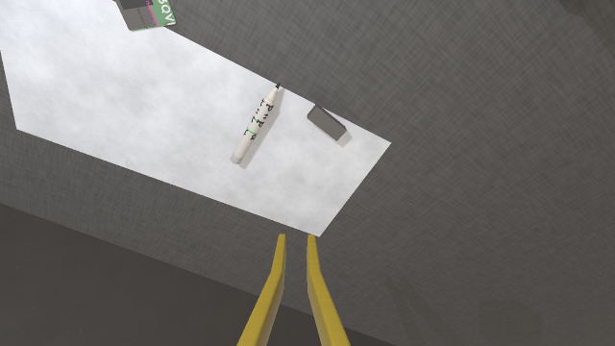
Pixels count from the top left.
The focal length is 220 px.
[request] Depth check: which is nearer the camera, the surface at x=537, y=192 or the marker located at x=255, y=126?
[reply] marker located at x=255, y=126
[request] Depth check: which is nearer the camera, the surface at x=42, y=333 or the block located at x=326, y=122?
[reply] block located at x=326, y=122
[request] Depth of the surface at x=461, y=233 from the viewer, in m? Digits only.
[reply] 0.407
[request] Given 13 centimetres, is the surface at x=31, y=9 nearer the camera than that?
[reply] no
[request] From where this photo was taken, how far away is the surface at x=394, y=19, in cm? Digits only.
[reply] 23.7
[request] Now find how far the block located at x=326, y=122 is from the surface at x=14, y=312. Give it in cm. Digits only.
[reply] 62.9
